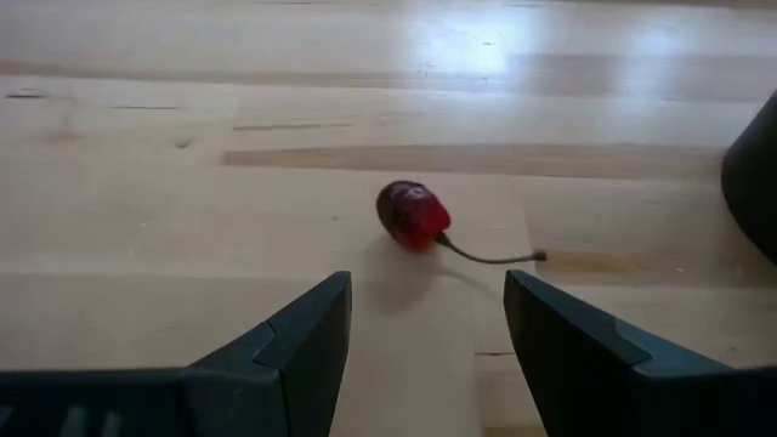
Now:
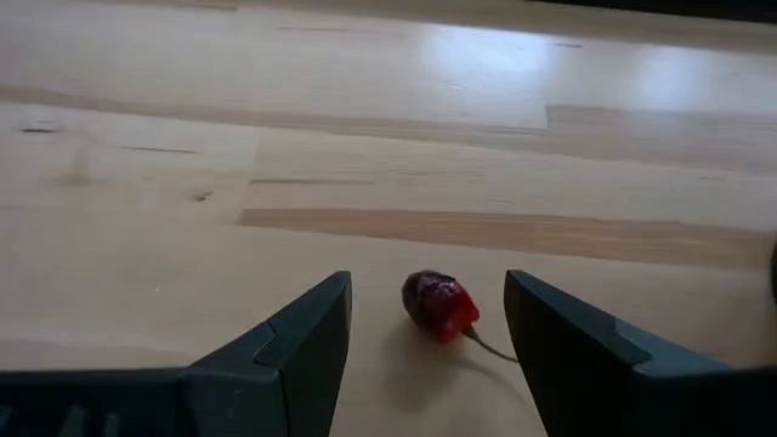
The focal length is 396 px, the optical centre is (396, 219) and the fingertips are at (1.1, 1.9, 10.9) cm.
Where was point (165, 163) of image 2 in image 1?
[149, 118]
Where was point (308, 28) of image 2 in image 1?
[285, 2]
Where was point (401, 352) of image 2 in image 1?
[379, 263]
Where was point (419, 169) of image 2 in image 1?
[393, 111]
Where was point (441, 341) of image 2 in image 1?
[415, 250]
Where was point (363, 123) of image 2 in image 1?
[339, 76]
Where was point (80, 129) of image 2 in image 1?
[65, 93]
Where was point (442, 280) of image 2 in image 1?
[412, 186]
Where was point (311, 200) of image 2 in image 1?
[290, 142]
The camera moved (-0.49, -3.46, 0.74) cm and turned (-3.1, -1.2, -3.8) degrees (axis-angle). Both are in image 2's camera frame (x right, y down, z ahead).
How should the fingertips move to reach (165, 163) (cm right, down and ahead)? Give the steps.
In image 1: (149, 118)
Lens distortion: small
Without the rotation = (149, 118) rotated by (3.1, 1.2, 3.8) degrees = (164, 80)
Shift in y = 80 - 163 = -83 px
Pixels from centre = 80 - 219 = -139 px
Depth = (focal length * move down - pixels from centre * move ahead) / shift = (396 * (-3.46) - (-139) * 0.74) / (-83) = (-1370.16 - (-102.86)) / (-83) = -1267.3 / (-83) = 15.3 cm
Right of the camera = (x - centre x) * depth / focal length = (165 - 396) * 15.3 / 396 = -8.9 cm
Down from the camera = (y - centre y) * depth / focal length = (163 - 219) * 15.3 / 396 = -2.2 cm
From the fingertips = (right, down, depth) - fingertips = (-8.9, -2.2, 15.3) - (1.1, 1.9, 10.9) = (-10.0, -4.1, 4.4) cm
Is that point where the fingertips would close? no
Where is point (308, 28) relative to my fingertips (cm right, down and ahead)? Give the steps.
In image 1: (285, 2)
Lens distortion: small
Without the rotation = (285, 2) rotated by (3.1, 1.2, 3.8) degrees = (306, -32)
Shift in y = -32 - 28 = -60 px
Pixels from centre = -32 - 219 = -251 px
Depth = (focal length * move down - pixels from centre * move ahead) / shift = (396 * (-3.46) - (-251) * 0.74) / (-60) = (-1370.16 - (-185.74)) / (-60) = -1184.42 / (-60) = 19.7 cm
Right of the camera = (x - centre x) * depth / focal length = (308 - 396) * 19.7 / 396 = -4.4 cm
Down from the camera = (y - centre y) * depth / focal length = (28 - 219) * 19.7 / 396 = -9.5 cm
From the fingertips = (right, down, depth) - fingertips = (-4.4, -9.5, 19.7) - (1.1, 1.9, 10.9) = (-5.5, -11.4, 8.8) cm
Is that point where the fingertips would close? no
